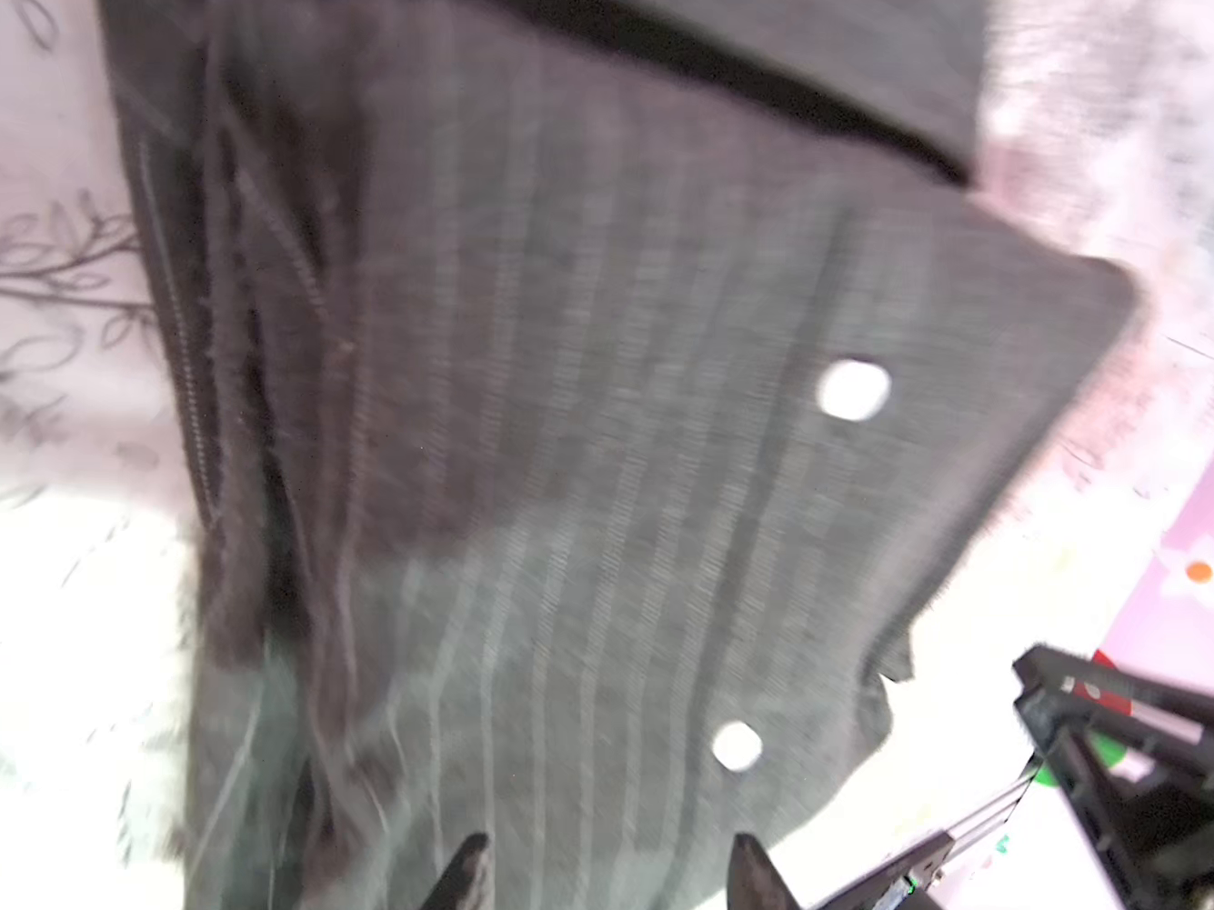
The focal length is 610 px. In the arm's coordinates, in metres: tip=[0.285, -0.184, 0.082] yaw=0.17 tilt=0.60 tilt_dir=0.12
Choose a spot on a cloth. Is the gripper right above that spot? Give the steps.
Cloth: pixel (534, 250)
Where the gripper would land: (484, 686)
Offset right in the picture ≈ 0.014 m
Offset up in the picture ≈ 0.080 m
Picture right, in the arm's axes = (cos(yaw), sin(yaw)) = (cos(0.17), sin(0.17)) = (0.986, 0.169)
Picture up, in the arm's axes = (-sin(yaw), cos(yaw)) = (-0.169, 0.986)
Move = offset right × picture right + offset up × picture up = 0.014 × (0.986, 0.169) + 0.080 × (-0.169, 0.986) = (0.000, 0.081) m
Target = tip + move = (0.285, -0.184) + (0.000, 0.081) = (0.285, -0.103) m
Distance to move = √(0.000² + 0.081²) = 0.081 m
Lined up (within 0.02 m)? 0.081 ≥ 0.02, so no
